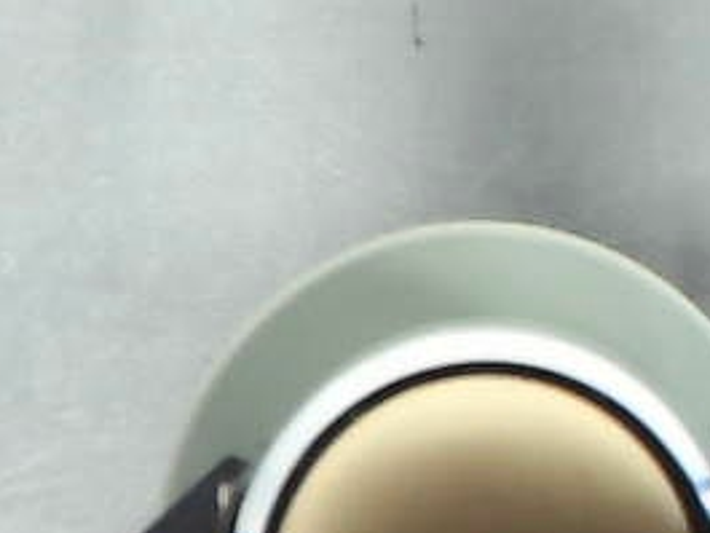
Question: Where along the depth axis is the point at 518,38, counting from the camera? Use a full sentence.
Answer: From where the picture was taken, the point at 518,38 is about 0.417 m away.

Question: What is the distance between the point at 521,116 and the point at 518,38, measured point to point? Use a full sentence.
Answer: The distance from the point at 521,116 to the point at 518,38 is 0.028 m.

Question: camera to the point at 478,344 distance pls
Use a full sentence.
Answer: Looking through the camera, the point at 478,344 is about 0.101 m away.

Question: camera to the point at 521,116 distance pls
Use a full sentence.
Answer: The point at 521,116 sits 0.413 m from the camera.

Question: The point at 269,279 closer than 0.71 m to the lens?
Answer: yes

